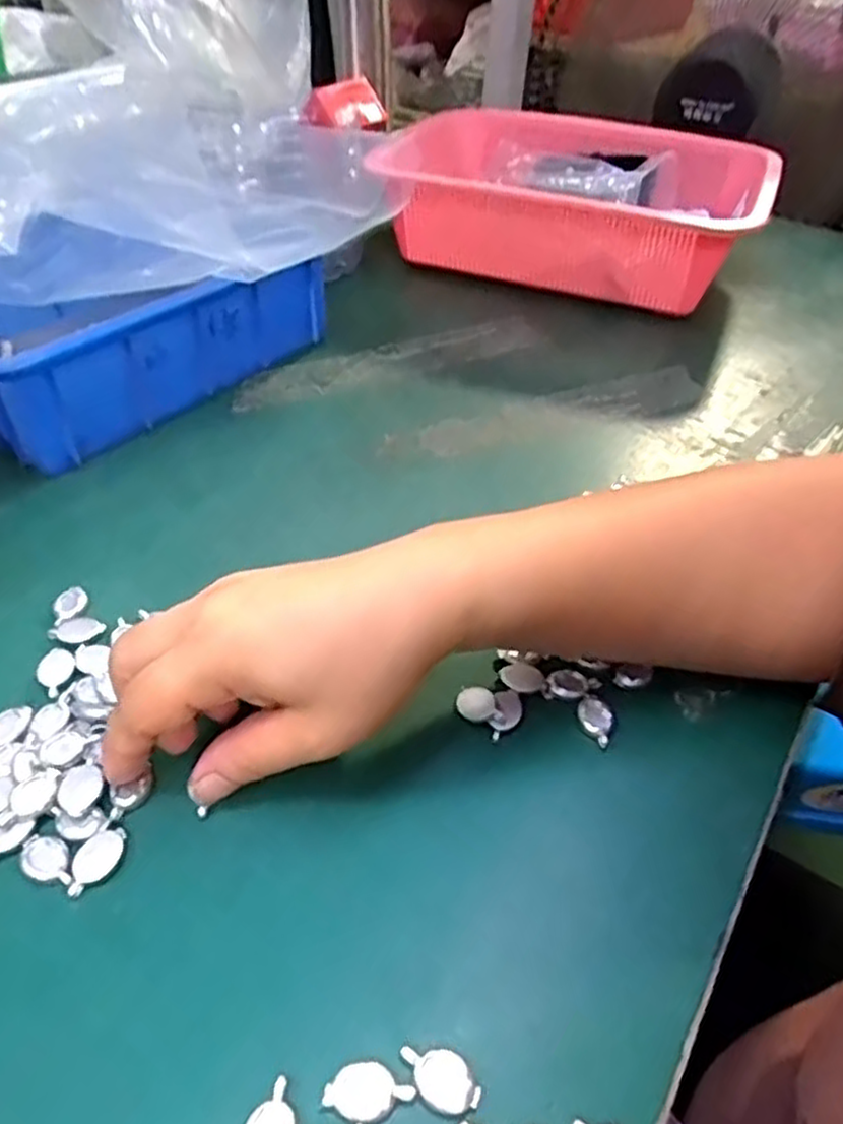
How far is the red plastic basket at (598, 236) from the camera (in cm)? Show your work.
Opposite edges: (368, 154), (763, 226)
Real size ≈ 33.4 cm
Size in the image = √((763 − 368)² + (226 − 154)²) = 402 px
Focal length ≈ 740 px
Distance = focal length × real size ÷ size in the image = 740 × 33.4 ÷ 402 = 61.5 cm
